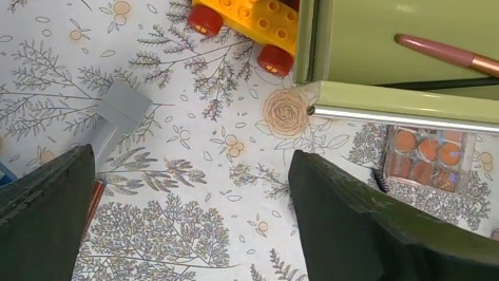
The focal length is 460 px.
Prompt: Should the flowered table cover at (2,0) be moved right or left so that it lands in the horizontal middle of the photo?
Response: Right

Prompt: right or left: where does the flowered table cover at (2,0) have to go to get to the orange toy car at (232,5)?
Response: Right

